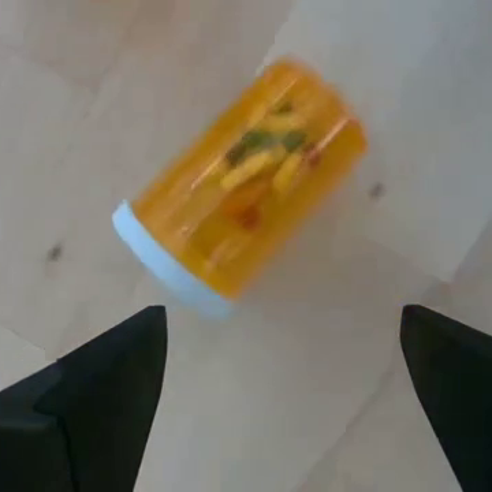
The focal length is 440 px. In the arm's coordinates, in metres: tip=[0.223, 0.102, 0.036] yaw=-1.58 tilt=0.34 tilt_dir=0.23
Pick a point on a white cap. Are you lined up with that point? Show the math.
White cap: pixel (194, 293)
Where the gripper would land: (285, 301)
Offset right in the image ≈ -0.025 m
Offset up in the image ≈ 0.008 m
Image right, in the arm's axes = (cos(yaw), sin(yaw)) = (cos(-1.58), sin(-1.58)) = (-0.009, -1.000)
Image up, in the arm's axes = (-sin(yaw), cos(yaw)) = (1.000, -0.009)
Move = offset right · image right + offset up · image up = -0.025 · (-0.009, -1.000) + 0.008 · (1.000, -0.009) = (0.008, 0.025) m
Target = tip + move = (0.223, 0.102) + (0.008, 0.025) = (0.231, 0.127) m
Distance to move = √(0.008² + 0.025²) = 0.026 m
Lined up (within 0.02 m)? 0.026 ≥ 0.02, so no
